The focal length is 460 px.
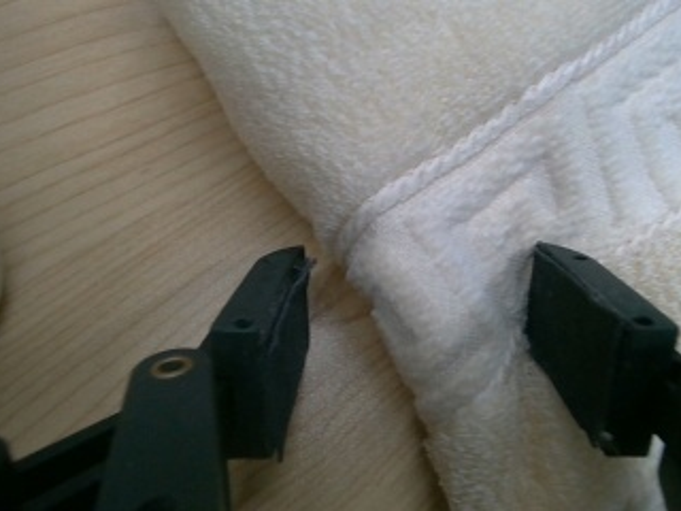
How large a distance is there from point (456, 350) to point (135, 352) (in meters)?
0.070

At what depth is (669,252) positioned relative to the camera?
105 mm

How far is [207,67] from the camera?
10.4cm

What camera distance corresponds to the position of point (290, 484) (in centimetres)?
9.9

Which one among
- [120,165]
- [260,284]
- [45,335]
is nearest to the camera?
[260,284]

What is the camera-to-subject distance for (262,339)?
0.223 feet

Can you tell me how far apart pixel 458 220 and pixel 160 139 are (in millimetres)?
84

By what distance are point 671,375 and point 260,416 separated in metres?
0.062

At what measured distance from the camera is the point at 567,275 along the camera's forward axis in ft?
0.266

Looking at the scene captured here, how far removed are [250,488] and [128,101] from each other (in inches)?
4.19

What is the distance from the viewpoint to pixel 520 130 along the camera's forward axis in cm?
10.7

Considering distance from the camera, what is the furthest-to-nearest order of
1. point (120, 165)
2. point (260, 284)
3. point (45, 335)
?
point (120, 165) → point (45, 335) → point (260, 284)

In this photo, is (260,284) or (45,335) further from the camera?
(45,335)

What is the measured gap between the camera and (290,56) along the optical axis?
98 millimetres

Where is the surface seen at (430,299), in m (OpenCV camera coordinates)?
(0.017, 0.008, 0.087)

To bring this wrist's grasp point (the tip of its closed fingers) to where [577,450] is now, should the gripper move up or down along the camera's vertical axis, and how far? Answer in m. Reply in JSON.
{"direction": "down", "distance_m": 0.029}

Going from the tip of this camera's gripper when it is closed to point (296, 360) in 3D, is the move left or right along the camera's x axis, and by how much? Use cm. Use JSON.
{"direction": "left", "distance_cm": 2.5}

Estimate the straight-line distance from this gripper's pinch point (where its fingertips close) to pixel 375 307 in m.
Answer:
0.024

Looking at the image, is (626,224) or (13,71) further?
(13,71)

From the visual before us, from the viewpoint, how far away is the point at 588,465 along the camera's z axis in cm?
8.2

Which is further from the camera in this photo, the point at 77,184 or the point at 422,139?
the point at 77,184

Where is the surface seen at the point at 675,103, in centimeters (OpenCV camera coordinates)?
(9.9, -4.5, 12.9)

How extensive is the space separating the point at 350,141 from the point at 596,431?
2.73 inches

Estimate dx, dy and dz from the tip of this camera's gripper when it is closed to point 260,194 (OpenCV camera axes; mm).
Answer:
(-38, -24, 13)

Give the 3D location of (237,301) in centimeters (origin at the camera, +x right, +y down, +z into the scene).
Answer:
(-1.7, 0.7, 7.6)

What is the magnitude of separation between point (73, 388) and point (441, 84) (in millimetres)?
104

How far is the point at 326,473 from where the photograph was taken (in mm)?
100
